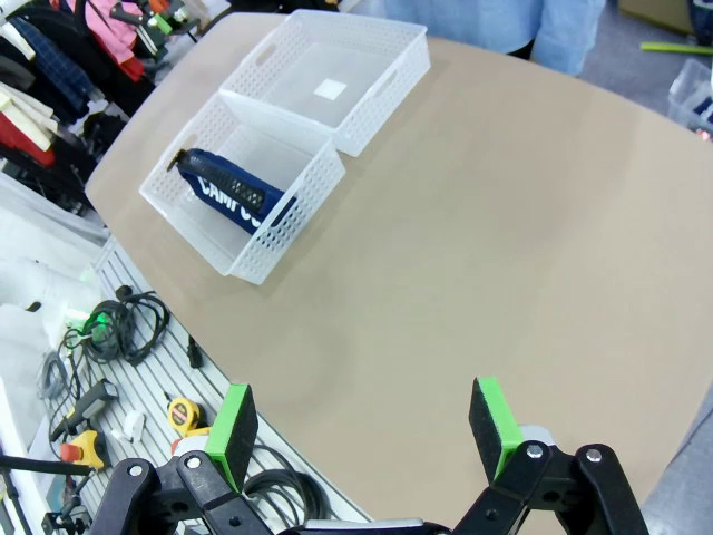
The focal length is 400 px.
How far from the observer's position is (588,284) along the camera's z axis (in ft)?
1.23

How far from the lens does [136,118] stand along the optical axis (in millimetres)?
853

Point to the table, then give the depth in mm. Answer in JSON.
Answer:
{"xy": [501, 223], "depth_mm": 433}

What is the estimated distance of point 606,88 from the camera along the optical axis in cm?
140.5

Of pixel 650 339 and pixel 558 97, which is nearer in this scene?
pixel 650 339

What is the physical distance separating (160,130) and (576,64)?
32.22 inches

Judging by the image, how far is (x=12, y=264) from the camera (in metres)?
0.64

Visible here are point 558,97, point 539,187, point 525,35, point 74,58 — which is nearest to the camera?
point 539,187

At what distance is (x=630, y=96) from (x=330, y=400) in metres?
1.77

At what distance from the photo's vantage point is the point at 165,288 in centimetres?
59.4

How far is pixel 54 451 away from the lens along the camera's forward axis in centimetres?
73.1

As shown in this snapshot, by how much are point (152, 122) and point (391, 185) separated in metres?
0.65

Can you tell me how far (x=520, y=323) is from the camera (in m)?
0.39

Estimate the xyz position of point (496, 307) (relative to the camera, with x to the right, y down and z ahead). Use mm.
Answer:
(145, 33, 405)

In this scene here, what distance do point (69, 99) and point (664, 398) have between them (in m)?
2.12

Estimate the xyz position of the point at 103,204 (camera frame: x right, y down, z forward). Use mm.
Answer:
(-563, -157, 769)

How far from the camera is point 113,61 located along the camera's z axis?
57.02 inches

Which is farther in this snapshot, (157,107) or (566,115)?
(157,107)
